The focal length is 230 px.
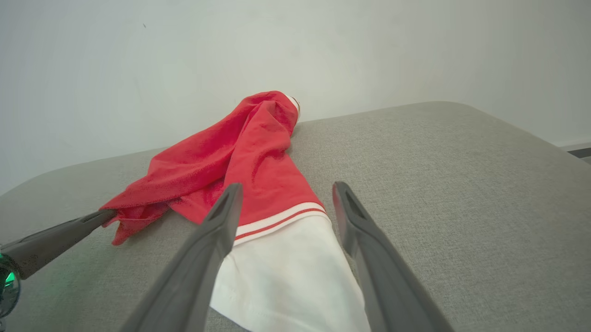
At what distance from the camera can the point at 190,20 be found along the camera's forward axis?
0.513 m

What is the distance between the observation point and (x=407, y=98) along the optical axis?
0.617 meters

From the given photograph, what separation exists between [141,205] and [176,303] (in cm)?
23.7

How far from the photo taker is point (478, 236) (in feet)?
0.637

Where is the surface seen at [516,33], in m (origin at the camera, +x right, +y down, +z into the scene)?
(0.543, -0.371, 0.530)

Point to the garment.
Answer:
(258, 157)

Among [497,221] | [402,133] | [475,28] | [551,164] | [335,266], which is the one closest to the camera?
[335,266]

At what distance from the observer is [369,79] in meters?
0.590

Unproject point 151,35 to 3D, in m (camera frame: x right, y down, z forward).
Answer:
(-0.346, -0.353, 0.526)

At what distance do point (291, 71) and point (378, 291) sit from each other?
0.603m

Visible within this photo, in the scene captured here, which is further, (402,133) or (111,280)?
(402,133)

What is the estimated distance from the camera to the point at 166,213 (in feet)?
0.907

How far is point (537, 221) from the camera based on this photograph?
7.70 inches

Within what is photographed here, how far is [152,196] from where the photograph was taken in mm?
248

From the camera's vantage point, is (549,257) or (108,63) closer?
(549,257)

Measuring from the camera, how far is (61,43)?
0.524m

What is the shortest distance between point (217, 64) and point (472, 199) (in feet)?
1.957

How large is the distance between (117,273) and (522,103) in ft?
3.180
